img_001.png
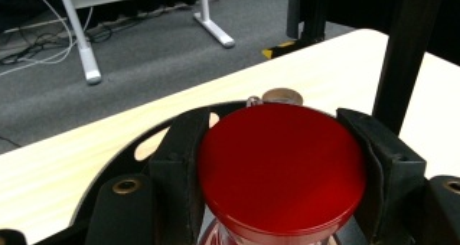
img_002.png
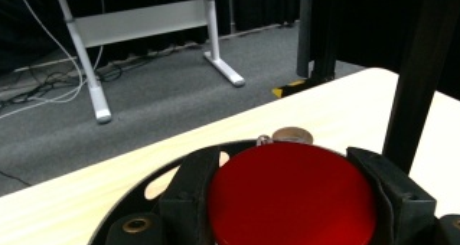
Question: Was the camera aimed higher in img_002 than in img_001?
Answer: yes

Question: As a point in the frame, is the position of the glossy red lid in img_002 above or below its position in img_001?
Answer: below

